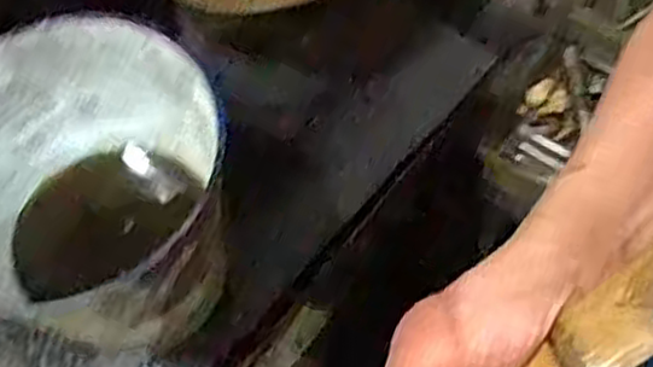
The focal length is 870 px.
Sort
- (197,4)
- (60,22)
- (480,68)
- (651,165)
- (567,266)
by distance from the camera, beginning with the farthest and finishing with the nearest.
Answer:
(480,68) > (197,4) > (60,22) > (651,165) > (567,266)

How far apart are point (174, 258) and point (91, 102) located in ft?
0.548

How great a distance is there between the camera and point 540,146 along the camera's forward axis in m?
1.105

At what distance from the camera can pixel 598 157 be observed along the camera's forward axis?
1.144 ft

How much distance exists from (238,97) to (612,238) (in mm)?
633

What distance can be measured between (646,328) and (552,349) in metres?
0.034

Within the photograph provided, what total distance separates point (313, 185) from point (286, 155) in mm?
45

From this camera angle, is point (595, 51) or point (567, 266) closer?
point (567, 266)

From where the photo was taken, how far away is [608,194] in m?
0.339

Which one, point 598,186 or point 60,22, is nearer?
point 598,186

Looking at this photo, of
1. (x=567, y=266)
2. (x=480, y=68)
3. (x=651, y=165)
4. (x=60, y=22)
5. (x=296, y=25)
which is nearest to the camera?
(x=567, y=266)

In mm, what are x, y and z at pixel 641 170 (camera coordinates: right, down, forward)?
(125, -5, 346)

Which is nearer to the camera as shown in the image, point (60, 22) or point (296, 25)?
point (60, 22)

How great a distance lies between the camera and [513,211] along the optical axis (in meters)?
1.115

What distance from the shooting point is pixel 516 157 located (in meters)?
1.090

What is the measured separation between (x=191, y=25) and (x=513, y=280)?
2.186 feet

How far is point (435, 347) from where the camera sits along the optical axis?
301mm

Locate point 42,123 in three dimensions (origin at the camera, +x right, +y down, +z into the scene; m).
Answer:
(-0.250, -0.053, 0.769)

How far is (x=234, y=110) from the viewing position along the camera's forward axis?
92.2 cm

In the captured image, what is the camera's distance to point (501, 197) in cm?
110.7

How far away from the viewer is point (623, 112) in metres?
0.359

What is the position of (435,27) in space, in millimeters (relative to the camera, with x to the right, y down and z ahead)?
(127, -182, 1013)

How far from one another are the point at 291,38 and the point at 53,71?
26.9 centimetres
